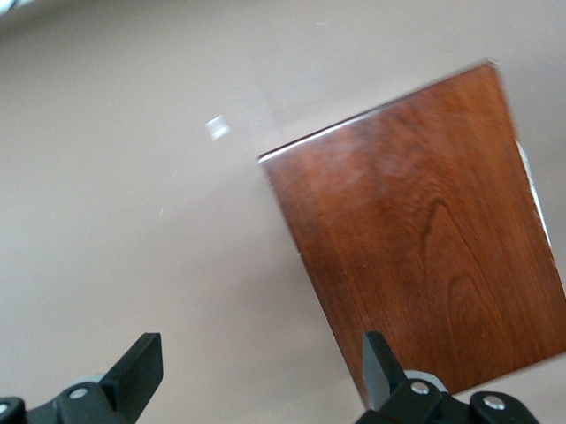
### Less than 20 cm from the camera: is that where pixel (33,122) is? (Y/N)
N

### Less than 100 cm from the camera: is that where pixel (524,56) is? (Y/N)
Y

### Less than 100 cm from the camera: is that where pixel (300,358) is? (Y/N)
Y

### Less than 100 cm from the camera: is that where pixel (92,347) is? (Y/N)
Y

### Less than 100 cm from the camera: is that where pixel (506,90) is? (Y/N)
Y

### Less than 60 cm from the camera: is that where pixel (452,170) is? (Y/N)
Y

